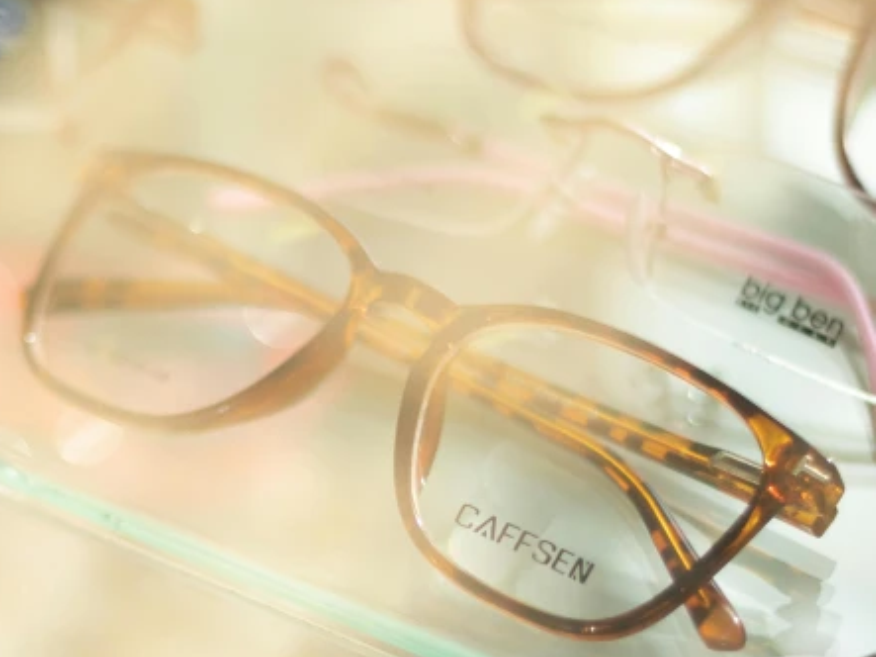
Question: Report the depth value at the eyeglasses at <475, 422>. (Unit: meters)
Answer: 0.328 m.

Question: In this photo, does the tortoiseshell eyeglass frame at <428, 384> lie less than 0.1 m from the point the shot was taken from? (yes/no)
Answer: No.

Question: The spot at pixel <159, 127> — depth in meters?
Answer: 0.363 m.

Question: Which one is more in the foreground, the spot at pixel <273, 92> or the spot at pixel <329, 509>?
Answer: The spot at pixel <329, 509>.

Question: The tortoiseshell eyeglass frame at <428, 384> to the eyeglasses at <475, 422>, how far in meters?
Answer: 0.010 m.

